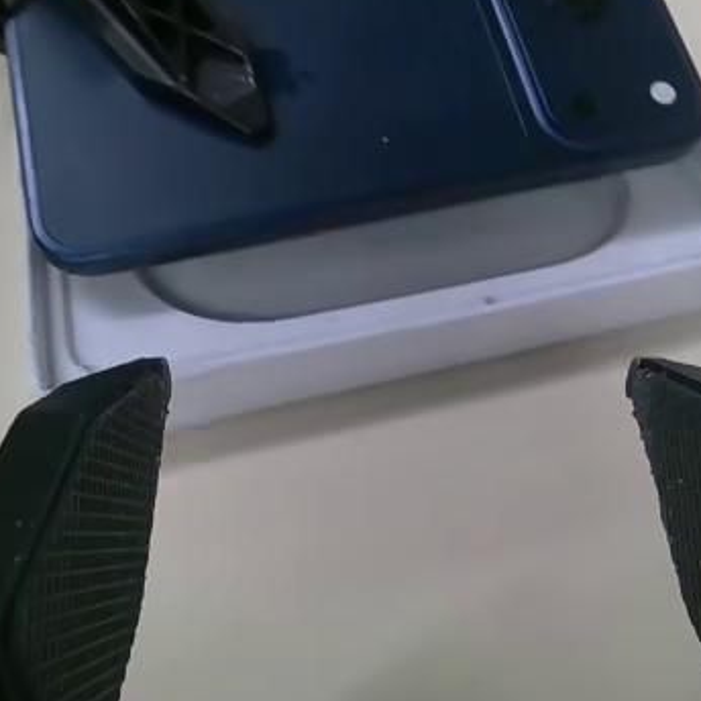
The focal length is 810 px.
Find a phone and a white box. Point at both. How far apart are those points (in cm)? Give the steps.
Phone: at (443, 66), depth ≈ 18.4 cm
White box: at (699, 239), depth ≈ 19.9 cm
Difference across the image ≈ 7.6 cm
Depth difference = 19.9 − 18.4 = 1.5 cm
Distance = √(difference across the image² + depth difference²) = √(7.6² + 1.5²) = 7.7 cm
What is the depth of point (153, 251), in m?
0.168
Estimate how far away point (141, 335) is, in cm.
18.1
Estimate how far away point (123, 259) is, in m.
0.168
